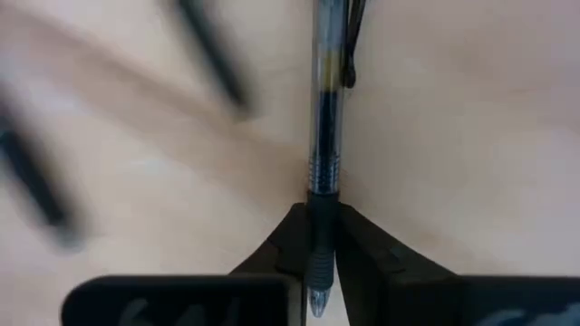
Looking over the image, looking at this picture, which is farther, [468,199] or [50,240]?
[50,240]

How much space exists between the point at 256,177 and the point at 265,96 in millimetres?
27

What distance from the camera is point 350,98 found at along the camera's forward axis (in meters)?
0.088

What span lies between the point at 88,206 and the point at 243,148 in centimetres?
6.5

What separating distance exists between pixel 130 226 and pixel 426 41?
0.118m

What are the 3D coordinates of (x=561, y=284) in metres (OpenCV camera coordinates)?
(0.032, 0.014, 0.034)

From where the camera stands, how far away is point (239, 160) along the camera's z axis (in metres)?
0.098

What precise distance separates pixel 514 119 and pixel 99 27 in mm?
127

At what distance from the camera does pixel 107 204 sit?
108 millimetres

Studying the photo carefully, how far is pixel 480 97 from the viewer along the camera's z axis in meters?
0.085

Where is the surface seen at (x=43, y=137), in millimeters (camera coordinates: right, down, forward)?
(-86, -9, 101)

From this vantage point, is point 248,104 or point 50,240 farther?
point 50,240

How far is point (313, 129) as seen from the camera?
0.090 m

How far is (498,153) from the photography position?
8.9 centimetres

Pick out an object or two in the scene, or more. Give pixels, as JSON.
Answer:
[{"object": "clear-barrelled black pen", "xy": [325, 109]}]

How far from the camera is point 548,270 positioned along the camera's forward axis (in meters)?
0.100

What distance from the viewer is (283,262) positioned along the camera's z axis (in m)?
0.063

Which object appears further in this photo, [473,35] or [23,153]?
[23,153]
